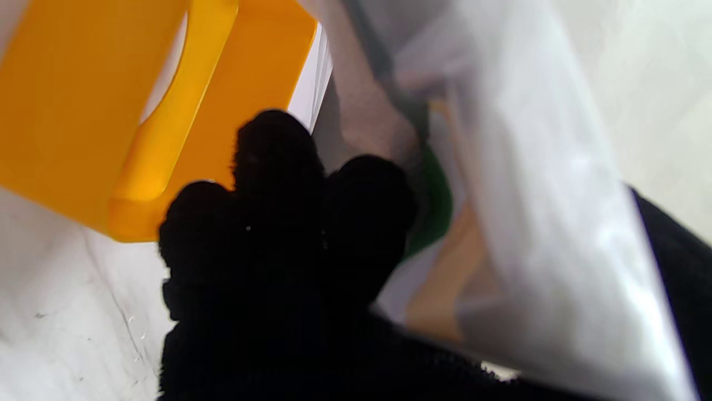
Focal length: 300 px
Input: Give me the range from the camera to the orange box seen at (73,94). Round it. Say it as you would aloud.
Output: Ten centimetres.
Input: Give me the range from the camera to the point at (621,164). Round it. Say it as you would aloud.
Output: Forty-five centimetres.
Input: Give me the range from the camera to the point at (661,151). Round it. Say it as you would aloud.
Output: Forty-four centimetres.
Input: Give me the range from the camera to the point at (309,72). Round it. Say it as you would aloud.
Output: Forty-one centimetres.
